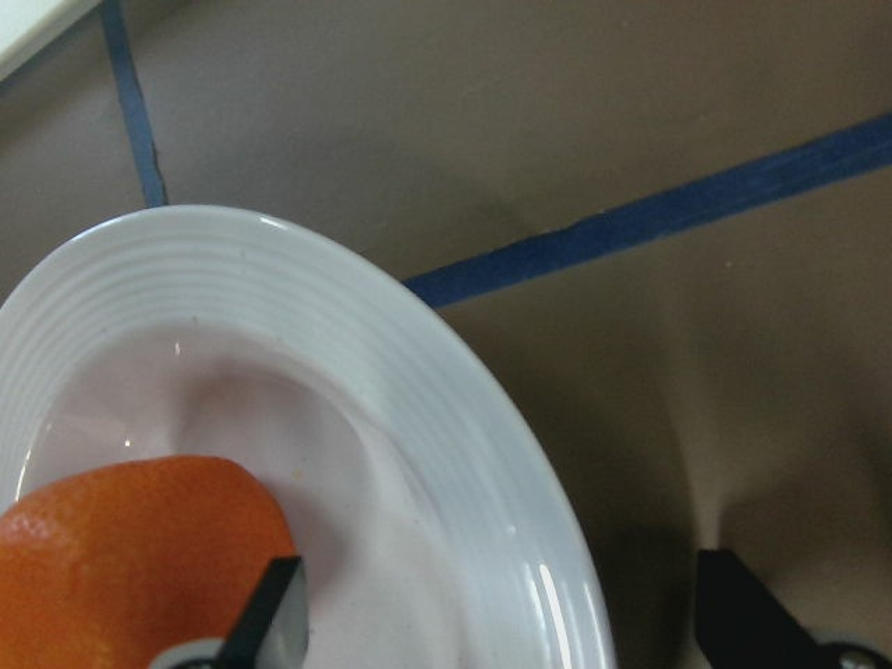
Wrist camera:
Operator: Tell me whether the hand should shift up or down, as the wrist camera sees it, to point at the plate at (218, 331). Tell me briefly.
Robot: Up, in the camera frame.
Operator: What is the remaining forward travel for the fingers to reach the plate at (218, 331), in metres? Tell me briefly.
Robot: About 0.020m.
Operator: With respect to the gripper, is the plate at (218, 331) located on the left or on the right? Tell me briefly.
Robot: From what I can see, left.
